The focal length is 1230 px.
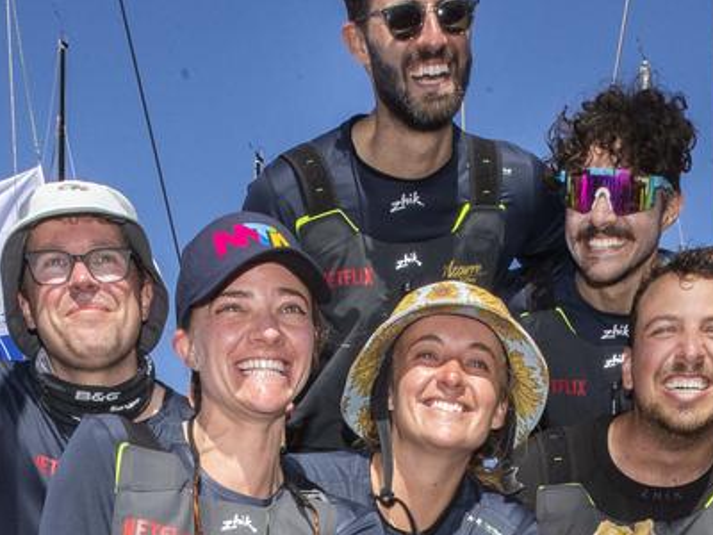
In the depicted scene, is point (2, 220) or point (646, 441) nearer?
point (646, 441)

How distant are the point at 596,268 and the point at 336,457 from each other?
5.25ft

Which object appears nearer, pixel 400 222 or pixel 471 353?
pixel 471 353

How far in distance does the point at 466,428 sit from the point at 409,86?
1910 millimetres

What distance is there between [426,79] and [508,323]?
62.6 inches

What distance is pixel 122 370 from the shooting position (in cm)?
426

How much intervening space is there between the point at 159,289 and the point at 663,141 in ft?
7.93

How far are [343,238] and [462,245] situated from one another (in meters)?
0.51

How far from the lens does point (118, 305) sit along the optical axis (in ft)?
13.9

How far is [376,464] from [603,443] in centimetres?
98

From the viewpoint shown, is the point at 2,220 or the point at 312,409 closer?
the point at 312,409

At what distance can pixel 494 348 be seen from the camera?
4.10 meters

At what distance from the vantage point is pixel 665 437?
4.51 meters

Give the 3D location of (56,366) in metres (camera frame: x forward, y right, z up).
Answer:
(4.25, -1.02, -0.34)

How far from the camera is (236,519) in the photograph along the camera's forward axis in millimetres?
3495

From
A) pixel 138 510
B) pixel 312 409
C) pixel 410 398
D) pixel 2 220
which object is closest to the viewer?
pixel 138 510

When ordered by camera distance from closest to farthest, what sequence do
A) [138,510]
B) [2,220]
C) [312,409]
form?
[138,510] → [312,409] → [2,220]

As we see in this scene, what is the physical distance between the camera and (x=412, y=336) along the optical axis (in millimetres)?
4122

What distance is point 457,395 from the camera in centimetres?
395

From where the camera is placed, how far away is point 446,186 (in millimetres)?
5244

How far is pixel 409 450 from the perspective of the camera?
158 inches

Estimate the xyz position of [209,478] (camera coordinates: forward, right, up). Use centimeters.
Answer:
(361, -42, -61)

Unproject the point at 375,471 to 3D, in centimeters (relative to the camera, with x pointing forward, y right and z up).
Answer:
(410, 6, -68)
